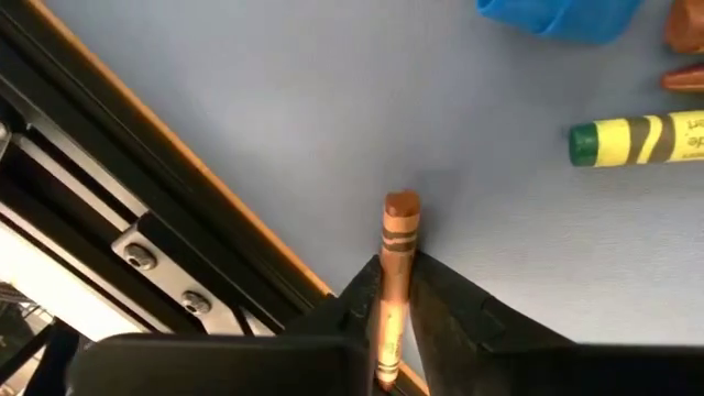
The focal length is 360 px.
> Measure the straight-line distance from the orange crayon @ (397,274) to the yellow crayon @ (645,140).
6.3 centimetres
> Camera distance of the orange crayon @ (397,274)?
9.8 centimetres
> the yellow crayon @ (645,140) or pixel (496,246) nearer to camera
the yellow crayon @ (645,140)
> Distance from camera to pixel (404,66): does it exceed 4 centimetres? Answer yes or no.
yes
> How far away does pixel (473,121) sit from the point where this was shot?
8.3 centimetres
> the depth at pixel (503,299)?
11.5 centimetres
